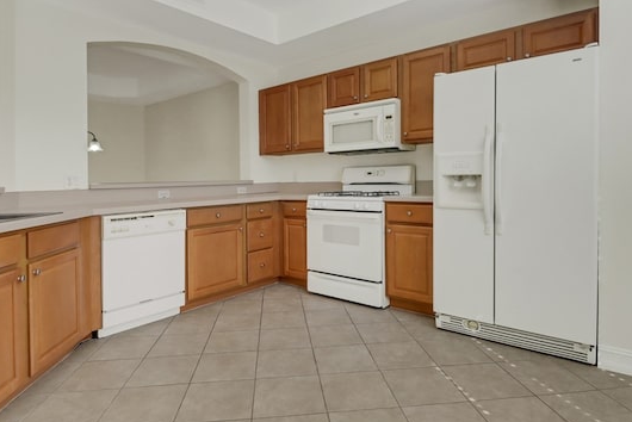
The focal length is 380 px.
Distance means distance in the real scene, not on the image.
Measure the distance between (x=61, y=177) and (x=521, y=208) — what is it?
3224mm

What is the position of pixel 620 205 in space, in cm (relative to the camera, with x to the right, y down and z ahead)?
(164, -3, 204)

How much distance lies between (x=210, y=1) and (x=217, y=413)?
3.08m

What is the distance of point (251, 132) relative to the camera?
434cm

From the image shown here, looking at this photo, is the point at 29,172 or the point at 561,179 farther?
the point at 29,172

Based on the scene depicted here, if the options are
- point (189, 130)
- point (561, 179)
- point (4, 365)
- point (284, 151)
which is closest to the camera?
point (4, 365)

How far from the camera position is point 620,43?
2.00 m

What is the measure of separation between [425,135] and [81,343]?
293 cm

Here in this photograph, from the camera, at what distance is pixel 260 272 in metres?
3.65

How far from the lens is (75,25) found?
2.85m

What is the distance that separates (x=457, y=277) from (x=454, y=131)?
0.98 metres

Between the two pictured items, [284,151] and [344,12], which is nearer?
[344,12]

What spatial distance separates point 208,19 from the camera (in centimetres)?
313

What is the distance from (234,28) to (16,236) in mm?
2480

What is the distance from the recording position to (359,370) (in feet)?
6.90

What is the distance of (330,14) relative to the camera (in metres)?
3.32

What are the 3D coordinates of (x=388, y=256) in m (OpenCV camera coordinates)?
(0.58, 0.37, 3.06)

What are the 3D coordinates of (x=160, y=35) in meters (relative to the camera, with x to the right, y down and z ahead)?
(-1.43, -1.61, 3.36)

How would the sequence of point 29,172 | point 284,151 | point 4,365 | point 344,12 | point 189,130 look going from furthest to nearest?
point 189,130
point 284,151
point 344,12
point 29,172
point 4,365

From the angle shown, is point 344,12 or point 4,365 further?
point 344,12

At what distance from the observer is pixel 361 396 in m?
1.84

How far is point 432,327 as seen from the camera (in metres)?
2.73

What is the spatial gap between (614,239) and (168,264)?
288 cm
